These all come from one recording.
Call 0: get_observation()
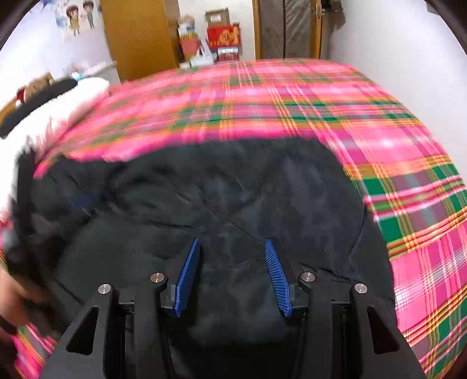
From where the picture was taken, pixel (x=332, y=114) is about 14.4 in away.
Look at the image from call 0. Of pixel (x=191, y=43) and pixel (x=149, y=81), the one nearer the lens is pixel (x=149, y=81).
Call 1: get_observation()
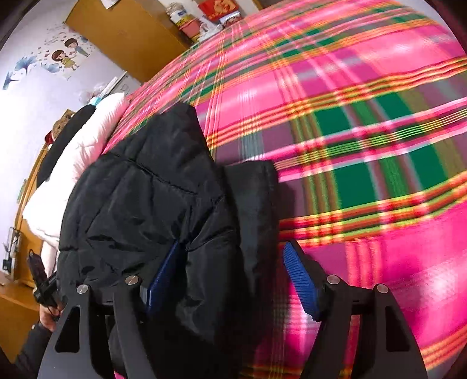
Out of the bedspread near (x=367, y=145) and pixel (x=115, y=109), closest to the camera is the bedspread near (x=367, y=145).
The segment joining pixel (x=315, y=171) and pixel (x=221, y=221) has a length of 3.8 in.
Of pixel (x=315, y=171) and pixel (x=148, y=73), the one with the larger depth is pixel (x=148, y=73).
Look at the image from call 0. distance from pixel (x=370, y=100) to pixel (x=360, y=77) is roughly 8.5 in
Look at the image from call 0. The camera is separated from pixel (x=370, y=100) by 15.1 in.
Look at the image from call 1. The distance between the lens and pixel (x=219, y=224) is 4.7 in.
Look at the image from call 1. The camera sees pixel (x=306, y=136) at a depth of 6.8 in.
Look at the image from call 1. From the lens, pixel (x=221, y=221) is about 4.8 in away.
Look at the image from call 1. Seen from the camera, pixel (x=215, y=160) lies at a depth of 9.2 in.
